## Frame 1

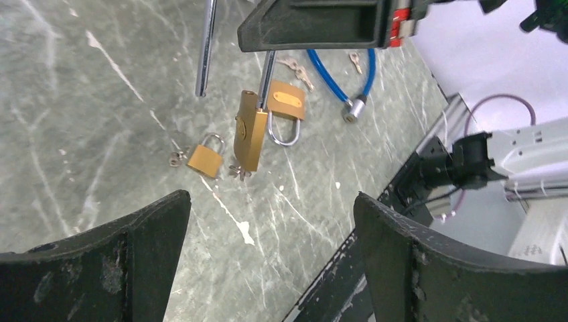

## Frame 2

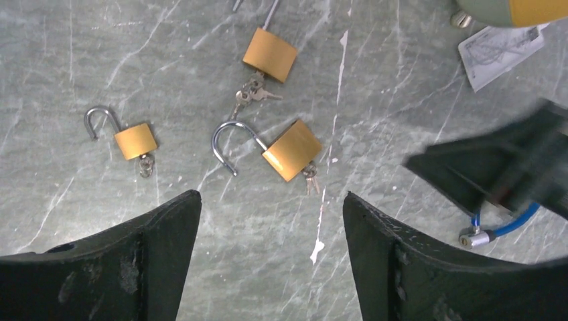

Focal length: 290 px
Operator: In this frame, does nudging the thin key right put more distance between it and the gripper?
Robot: No.
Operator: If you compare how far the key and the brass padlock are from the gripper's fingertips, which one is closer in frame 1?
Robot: The brass padlock.
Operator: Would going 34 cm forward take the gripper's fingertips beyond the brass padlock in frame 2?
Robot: Yes.
